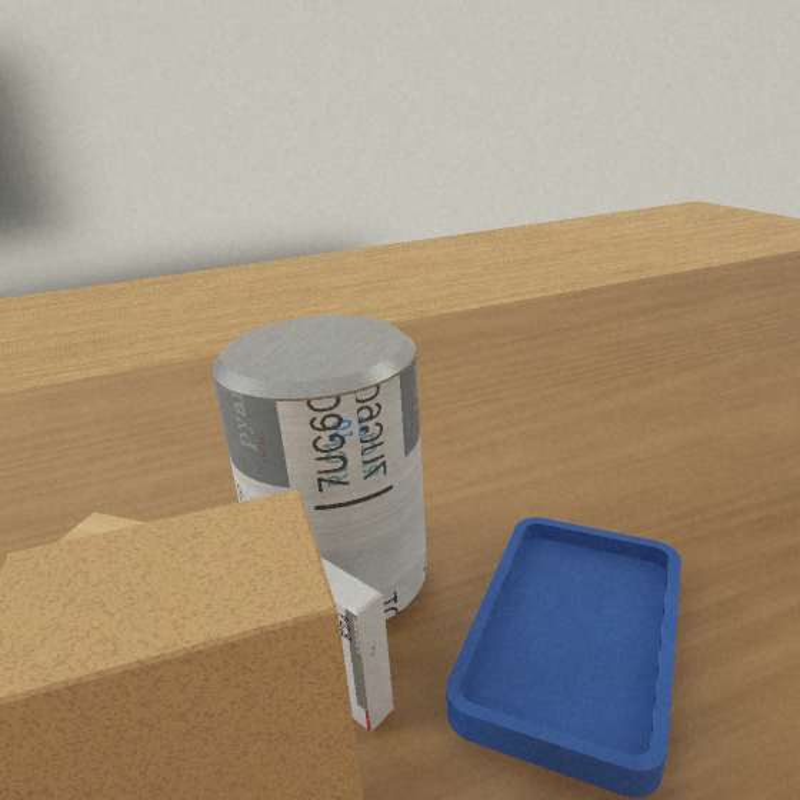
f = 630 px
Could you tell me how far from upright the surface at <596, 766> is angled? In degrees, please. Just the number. 1
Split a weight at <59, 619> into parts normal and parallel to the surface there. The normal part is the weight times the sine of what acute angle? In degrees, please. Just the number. 90
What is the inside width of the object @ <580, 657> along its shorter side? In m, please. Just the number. 0.060
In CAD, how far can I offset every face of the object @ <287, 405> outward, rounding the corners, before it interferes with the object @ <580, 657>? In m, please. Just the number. 0.028
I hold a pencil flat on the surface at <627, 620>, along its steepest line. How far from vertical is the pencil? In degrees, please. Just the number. 90
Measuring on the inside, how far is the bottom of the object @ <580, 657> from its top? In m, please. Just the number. 0.008
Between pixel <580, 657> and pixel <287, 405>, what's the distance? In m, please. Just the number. 0.138
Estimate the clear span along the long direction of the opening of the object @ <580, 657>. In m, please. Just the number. 0.099
